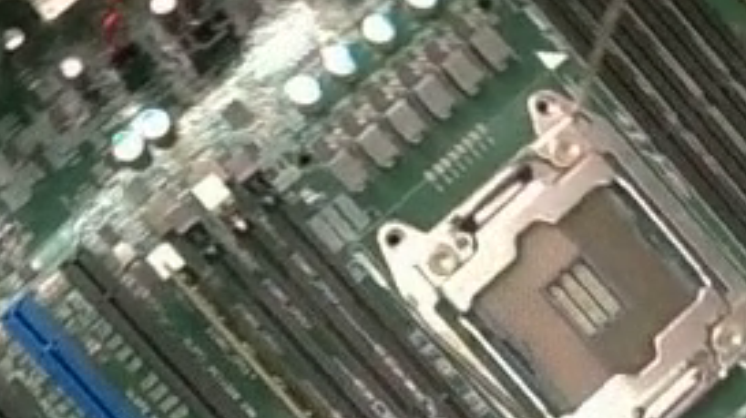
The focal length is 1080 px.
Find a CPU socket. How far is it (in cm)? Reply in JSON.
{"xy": [575, 288], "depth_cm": 30.0}
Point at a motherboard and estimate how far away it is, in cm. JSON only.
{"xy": [405, 290], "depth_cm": 29.5}
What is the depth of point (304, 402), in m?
0.293
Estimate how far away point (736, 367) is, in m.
0.306
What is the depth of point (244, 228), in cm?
28.7
